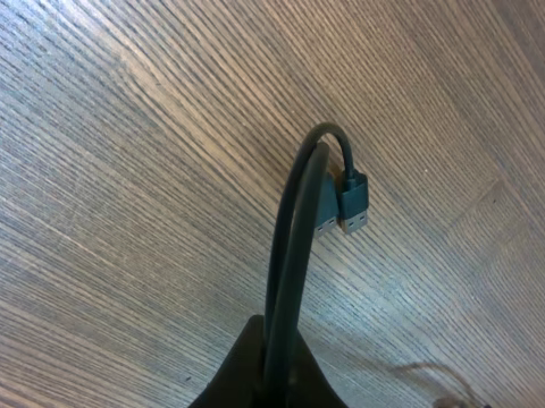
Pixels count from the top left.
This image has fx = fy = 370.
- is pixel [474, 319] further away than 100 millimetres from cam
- yes
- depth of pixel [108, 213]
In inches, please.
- It's roughly 5.7 inches from the lens.
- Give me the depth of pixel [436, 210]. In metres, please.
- About 0.187 metres.
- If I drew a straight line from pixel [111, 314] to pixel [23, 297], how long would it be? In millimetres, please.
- Approximately 34 millimetres.
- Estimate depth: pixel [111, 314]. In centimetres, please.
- It's about 15.5 centimetres away.
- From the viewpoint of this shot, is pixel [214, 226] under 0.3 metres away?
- yes
